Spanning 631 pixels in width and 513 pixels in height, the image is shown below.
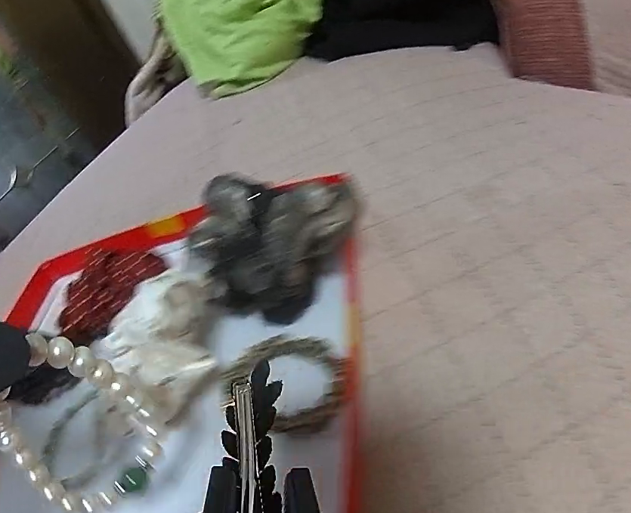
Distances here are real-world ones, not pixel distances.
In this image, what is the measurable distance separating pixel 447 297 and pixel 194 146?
366 millimetres

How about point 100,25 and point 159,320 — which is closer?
point 159,320

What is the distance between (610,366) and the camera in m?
0.183

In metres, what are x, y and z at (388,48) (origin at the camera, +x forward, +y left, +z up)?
(0.536, -0.095, 0.262)

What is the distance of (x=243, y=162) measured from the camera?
1.430 ft

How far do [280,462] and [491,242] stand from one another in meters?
0.175

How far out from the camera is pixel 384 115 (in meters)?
0.425

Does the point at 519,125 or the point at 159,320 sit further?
the point at 519,125

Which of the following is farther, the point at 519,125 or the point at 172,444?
the point at 519,125

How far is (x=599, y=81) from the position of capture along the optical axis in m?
0.413

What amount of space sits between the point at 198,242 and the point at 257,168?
6.69 inches

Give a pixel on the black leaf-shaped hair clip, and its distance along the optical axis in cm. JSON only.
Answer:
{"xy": [255, 437], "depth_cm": 12.1}

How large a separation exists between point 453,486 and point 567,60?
464 mm

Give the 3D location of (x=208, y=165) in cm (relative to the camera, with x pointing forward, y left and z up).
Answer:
(45.9, 10.5, 9.5)

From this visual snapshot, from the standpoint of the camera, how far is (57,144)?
90.4 cm

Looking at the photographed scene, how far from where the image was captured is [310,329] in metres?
0.239

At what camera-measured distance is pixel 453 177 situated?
12.84 inches

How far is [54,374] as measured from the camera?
25.1cm
